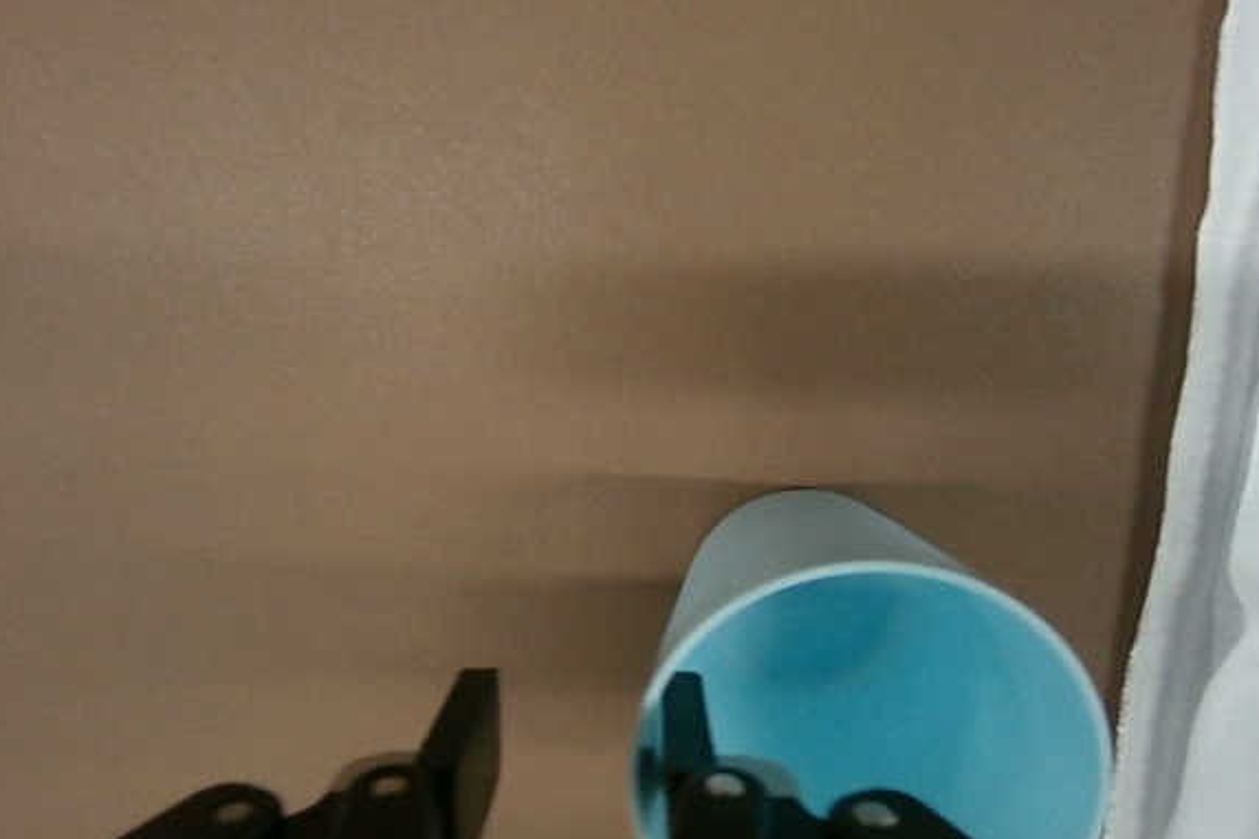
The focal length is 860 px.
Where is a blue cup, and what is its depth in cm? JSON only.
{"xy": [859, 663], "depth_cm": 21.6}
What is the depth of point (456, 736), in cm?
13.5
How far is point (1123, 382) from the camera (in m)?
0.203
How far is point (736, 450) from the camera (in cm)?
21.0
